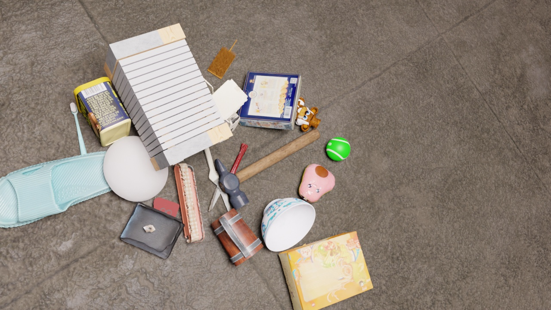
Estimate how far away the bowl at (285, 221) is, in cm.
95.5
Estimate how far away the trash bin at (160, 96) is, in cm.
82.4
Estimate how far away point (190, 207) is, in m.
0.885
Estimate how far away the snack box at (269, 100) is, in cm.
102.3
